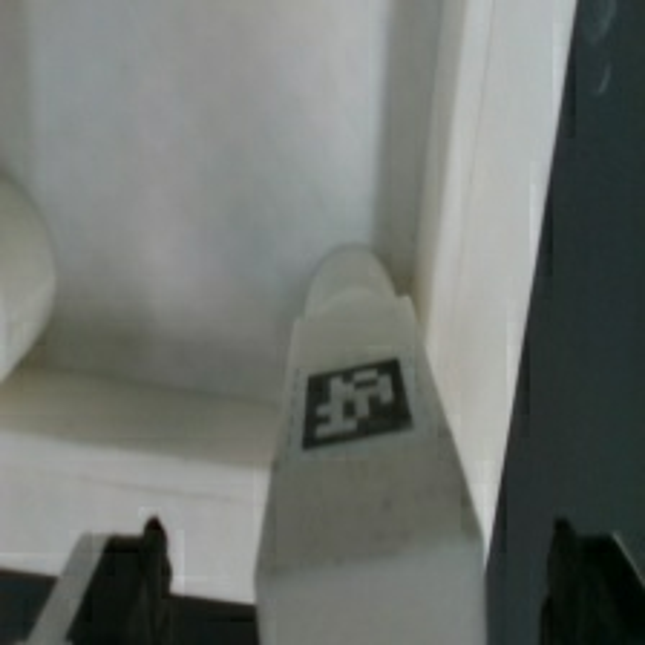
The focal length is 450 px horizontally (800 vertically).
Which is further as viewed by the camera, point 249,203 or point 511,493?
point 511,493

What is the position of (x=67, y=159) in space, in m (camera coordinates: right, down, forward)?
(-0.080, -0.027, 0.141)

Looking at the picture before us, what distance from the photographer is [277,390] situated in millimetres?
157

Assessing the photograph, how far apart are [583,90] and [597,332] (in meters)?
0.048

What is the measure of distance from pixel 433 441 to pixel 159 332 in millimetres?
104

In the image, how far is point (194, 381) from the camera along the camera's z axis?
0.156 meters

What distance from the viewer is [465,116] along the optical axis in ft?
0.385

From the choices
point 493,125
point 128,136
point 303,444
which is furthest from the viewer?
point 128,136

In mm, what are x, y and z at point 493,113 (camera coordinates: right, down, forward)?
(43, -30, 118)

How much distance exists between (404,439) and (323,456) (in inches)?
0.57

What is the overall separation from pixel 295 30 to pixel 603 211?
0.352ft

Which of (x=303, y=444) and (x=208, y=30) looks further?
(x=208, y=30)

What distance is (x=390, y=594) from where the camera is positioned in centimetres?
6.7

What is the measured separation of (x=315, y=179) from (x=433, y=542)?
9.1 centimetres

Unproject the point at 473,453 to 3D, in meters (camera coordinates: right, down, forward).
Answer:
(0.044, 0.023, 0.136)

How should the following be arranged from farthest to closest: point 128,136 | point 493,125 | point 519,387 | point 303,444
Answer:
point 519,387 > point 128,136 > point 493,125 > point 303,444

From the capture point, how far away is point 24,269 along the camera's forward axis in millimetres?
134

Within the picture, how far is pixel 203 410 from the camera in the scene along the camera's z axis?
151 millimetres

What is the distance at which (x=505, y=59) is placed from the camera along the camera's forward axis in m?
0.115

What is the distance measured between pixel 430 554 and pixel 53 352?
0.451 ft

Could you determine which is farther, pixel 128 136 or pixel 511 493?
pixel 511 493

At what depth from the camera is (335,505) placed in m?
0.072

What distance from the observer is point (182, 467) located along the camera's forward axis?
0.135m
